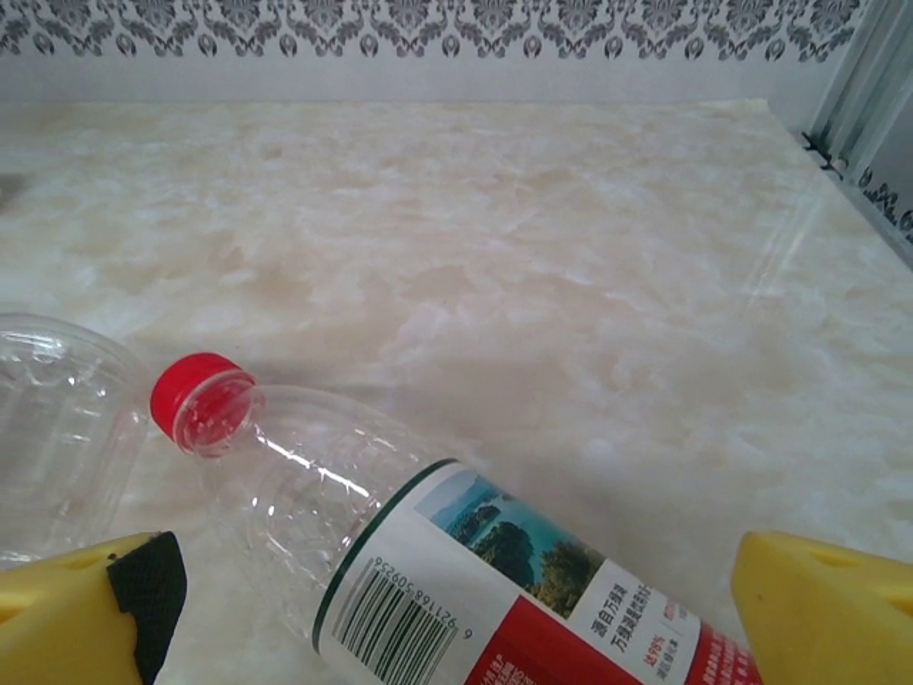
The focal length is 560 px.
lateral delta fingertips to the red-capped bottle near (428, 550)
Maybe 7 millimeters left.
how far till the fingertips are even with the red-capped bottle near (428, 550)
The red-capped bottle near (428, 550): 26 millimeters.
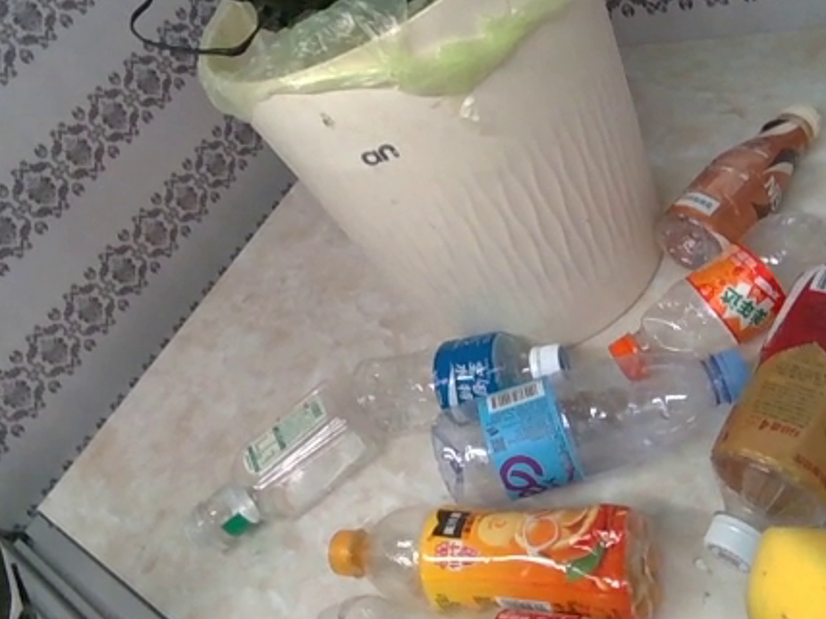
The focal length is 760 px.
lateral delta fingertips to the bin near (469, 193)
Maybe 60 millimeters right.
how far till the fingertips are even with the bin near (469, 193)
The bin near (469, 193): 371 millimeters.
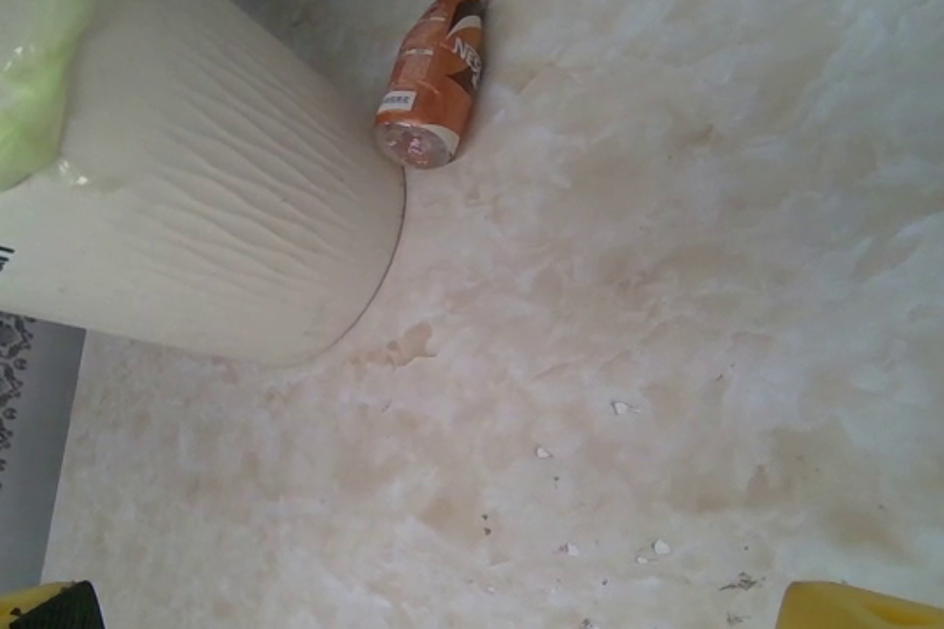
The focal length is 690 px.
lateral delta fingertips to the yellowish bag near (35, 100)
Maybe 175 millimeters left.
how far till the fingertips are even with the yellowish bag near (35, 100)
The yellowish bag near (35, 100): 251 millimeters.
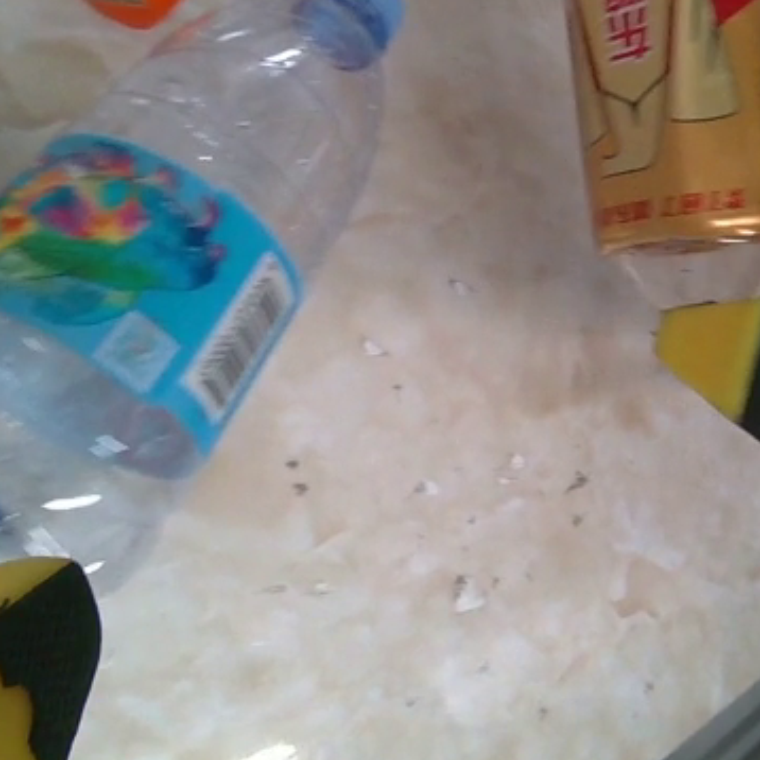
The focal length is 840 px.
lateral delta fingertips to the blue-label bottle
Maybe 77 millimeters left.
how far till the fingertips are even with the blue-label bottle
The blue-label bottle: 77 millimeters.
